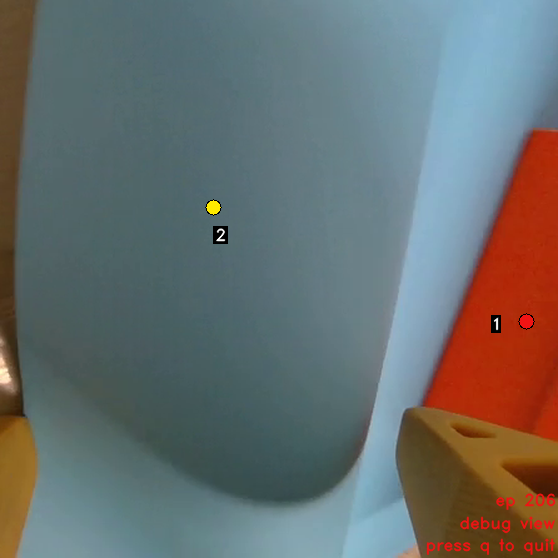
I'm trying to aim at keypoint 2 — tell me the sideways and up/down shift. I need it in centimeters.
right by 0.0, up by 3.7
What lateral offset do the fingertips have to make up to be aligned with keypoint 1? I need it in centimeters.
right by 11.3
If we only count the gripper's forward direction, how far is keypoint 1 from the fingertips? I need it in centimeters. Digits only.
7.7
